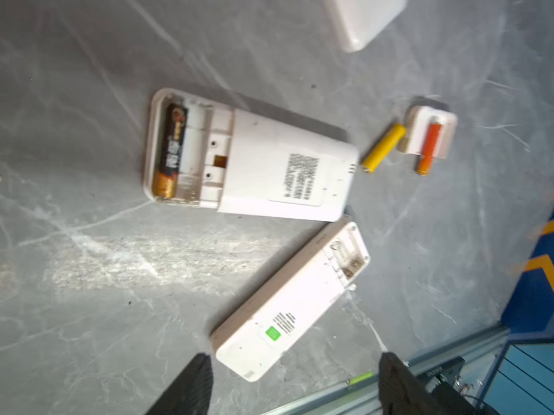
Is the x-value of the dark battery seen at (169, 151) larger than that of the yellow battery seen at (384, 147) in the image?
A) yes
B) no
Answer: B
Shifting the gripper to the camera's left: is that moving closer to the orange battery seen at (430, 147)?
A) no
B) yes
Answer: A
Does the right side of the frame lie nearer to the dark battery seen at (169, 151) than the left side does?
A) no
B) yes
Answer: A
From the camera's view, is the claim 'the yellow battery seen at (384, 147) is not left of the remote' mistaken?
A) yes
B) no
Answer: B
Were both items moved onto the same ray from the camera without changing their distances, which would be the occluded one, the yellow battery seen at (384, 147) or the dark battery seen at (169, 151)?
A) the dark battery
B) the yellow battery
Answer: B
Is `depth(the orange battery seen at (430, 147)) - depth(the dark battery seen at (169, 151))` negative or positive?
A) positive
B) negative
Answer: A
